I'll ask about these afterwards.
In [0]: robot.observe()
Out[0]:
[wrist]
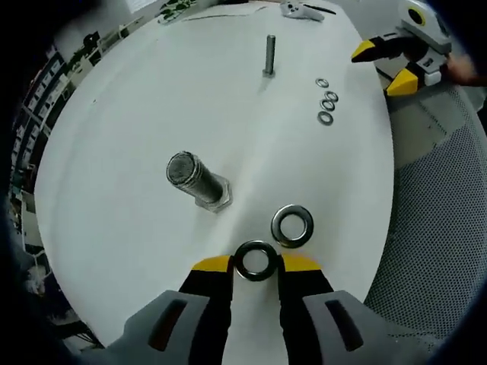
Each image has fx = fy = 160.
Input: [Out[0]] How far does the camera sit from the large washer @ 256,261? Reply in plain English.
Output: Estimated at 12.4 centimetres.
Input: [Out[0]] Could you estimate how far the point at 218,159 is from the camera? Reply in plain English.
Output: Its depth is about 14.7 centimetres.
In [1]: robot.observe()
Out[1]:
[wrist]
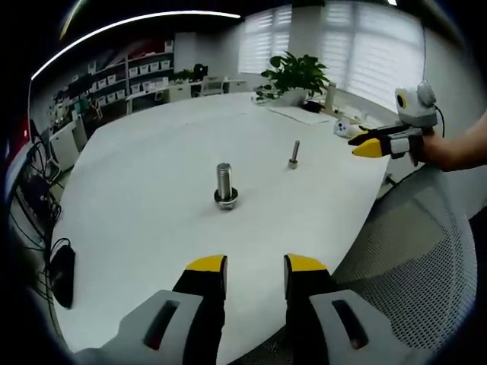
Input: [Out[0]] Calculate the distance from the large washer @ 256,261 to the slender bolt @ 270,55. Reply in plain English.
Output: Estimated: 21.7 centimetres.
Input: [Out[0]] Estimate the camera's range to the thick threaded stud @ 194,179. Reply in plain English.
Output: It's roughly 7.5 centimetres from the lens.
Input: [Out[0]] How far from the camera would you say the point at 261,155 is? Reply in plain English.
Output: 14.6 centimetres or so.
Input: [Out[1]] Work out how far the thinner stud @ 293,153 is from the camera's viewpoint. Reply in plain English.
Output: Roughly 32.1 centimetres.
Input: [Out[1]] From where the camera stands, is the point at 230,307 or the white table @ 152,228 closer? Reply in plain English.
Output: The point at 230,307 is closer to the camera.
